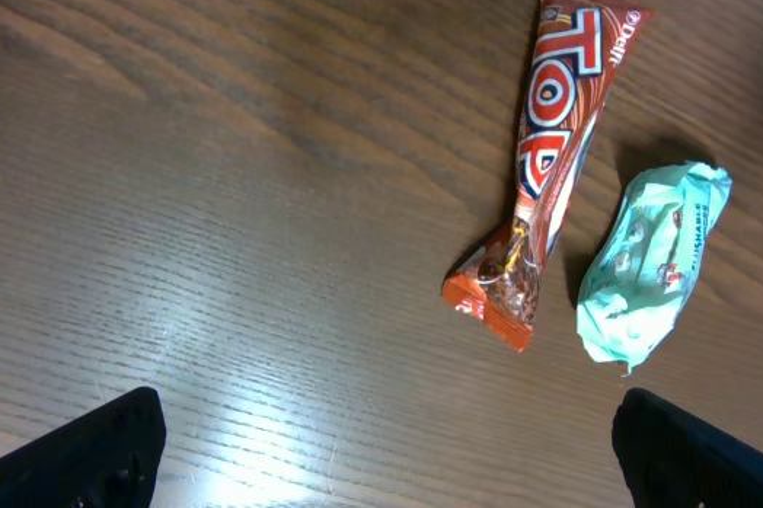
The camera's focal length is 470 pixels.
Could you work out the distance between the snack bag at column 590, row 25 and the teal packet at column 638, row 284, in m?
0.129 m
